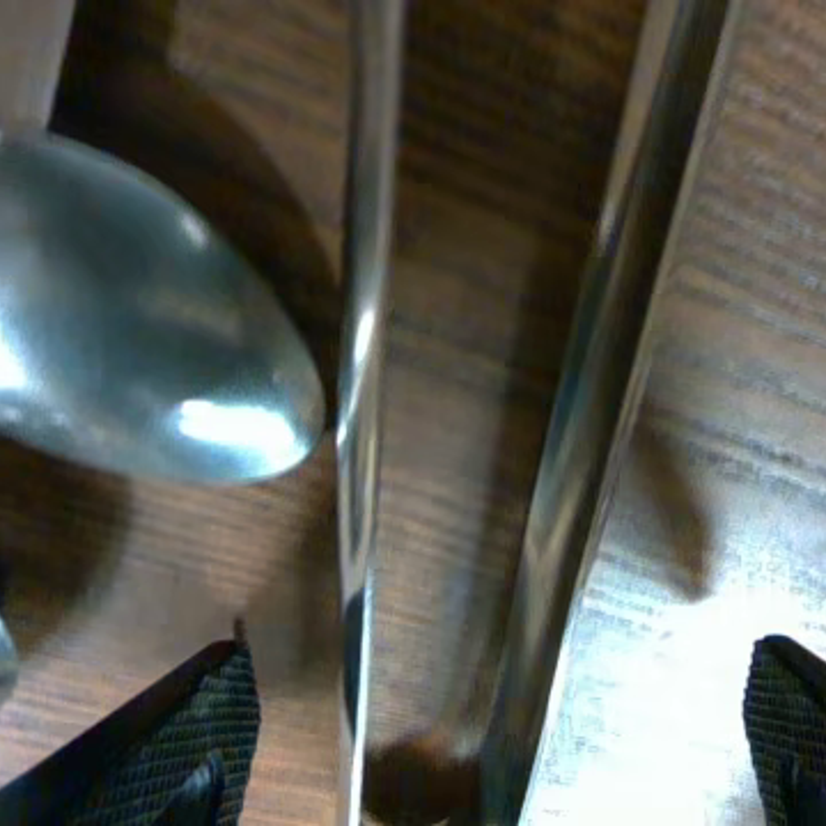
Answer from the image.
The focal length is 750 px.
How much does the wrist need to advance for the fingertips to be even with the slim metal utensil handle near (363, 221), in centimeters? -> 0.6 cm.
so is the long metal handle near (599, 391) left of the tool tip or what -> No.
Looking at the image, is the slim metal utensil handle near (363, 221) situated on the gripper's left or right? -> Left.
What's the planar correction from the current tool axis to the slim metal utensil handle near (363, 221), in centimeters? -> 1.4 cm left, 5.6 cm up.
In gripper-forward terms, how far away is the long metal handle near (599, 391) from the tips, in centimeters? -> 0.9 cm.
